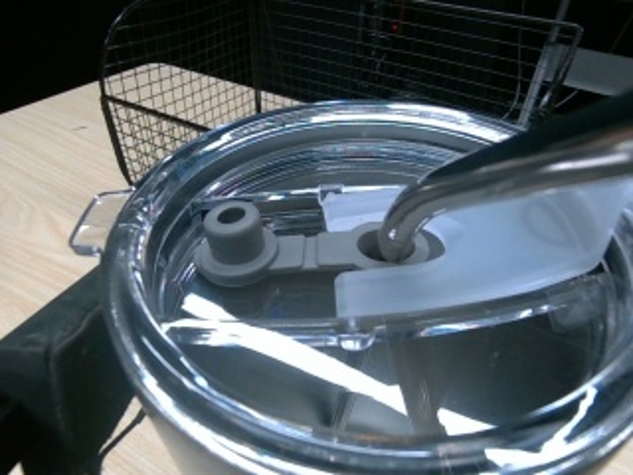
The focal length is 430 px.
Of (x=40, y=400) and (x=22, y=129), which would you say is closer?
(x=40, y=400)

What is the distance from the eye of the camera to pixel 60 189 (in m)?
0.425

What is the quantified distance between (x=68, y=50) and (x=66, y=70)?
53 mm

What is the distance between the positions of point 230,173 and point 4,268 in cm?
32.6

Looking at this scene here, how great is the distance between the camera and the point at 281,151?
11.7 centimetres

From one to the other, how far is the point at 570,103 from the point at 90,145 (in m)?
2.041

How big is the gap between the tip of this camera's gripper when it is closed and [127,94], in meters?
0.609

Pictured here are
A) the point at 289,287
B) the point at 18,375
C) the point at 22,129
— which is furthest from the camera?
the point at 22,129

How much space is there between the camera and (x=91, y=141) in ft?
1.630

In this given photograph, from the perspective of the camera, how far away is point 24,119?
534 millimetres

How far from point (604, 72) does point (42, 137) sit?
1.897m

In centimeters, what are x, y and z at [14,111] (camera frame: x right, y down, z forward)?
(-38.1, -15.9, 54.8)

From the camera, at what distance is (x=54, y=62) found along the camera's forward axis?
1175 mm

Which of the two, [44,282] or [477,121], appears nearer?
[477,121]

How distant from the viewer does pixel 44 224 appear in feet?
1.257

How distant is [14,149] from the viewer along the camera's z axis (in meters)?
0.479

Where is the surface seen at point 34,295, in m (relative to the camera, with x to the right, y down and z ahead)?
(-0.208, 0.043, 0.320)

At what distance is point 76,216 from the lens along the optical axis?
39.3 cm

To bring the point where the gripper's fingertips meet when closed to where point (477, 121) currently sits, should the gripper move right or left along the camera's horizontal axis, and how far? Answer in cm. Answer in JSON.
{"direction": "right", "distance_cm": 3.3}

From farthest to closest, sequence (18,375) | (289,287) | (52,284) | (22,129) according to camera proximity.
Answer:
1. (22,129)
2. (52,284)
3. (289,287)
4. (18,375)

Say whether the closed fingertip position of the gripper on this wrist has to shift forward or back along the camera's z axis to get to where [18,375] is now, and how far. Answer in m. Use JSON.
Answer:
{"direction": "back", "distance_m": 0.056}

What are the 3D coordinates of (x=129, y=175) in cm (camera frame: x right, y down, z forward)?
(-18.5, -6.2, 43.0)

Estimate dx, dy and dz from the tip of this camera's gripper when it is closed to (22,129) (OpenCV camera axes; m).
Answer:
(-0.359, -0.134, 0.401)

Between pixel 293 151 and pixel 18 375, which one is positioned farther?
pixel 293 151

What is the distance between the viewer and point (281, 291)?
3.08 inches

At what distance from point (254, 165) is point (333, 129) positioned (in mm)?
24

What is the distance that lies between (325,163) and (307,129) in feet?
0.037
